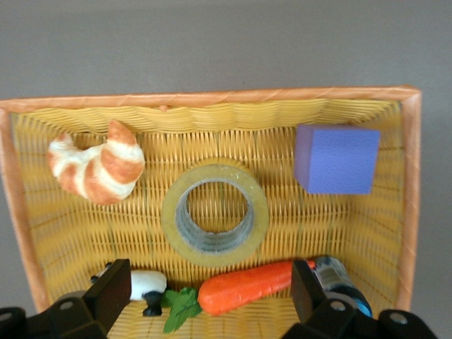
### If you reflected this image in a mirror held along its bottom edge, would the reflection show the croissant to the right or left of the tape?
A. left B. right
A

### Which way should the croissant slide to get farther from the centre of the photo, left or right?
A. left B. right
A

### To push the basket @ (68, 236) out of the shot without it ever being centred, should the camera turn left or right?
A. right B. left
A

